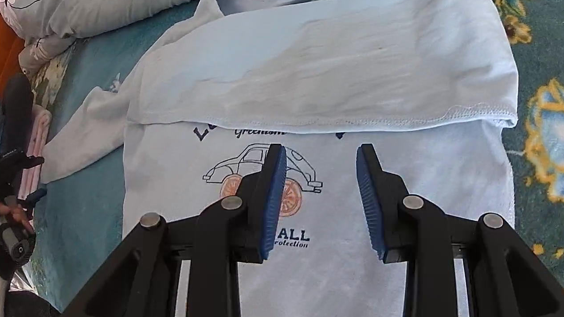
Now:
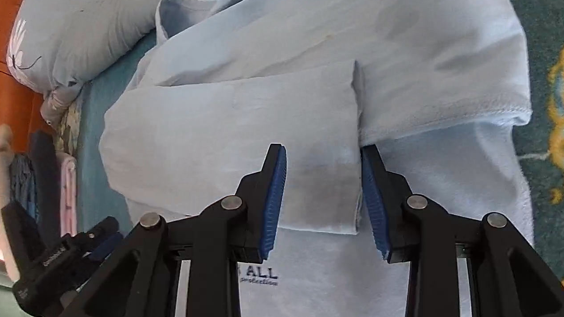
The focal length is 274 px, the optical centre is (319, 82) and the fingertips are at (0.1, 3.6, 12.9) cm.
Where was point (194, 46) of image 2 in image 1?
[254, 28]
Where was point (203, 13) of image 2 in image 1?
[255, 2]
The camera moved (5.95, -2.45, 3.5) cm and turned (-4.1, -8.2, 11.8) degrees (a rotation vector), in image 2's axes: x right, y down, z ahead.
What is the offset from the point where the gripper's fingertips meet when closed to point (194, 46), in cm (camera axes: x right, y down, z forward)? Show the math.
Match in image 1: (254, 28)
Lens distortion: too large to triangulate
Depth ≈ 18.2 cm
Right of the camera ≈ -9.1 cm
Down from the camera ≈ -2.6 cm
Offset = (right, down, depth) - fingertips = (-9.1, -2.6, 18.2) - (0.1, 3.6, 12.9) = (-9.2, -6.2, 5.3) cm
Is that point where the fingertips would close? no
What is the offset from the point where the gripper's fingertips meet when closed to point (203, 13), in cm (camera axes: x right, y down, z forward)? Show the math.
Match in image 1: (255, 2)
Lens distortion: too large to triangulate
Depth ≈ 21.9 cm
Right of the camera ≈ -10.2 cm
Down from the camera ≈ -6.1 cm
Offset = (right, down, depth) - fingertips = (-10.2, -6.1, 21.9) - (0.1, 3.6, 12.9) = (-10.3, -9.7, 9.0) cm
Is that point where the fingertips would close? no
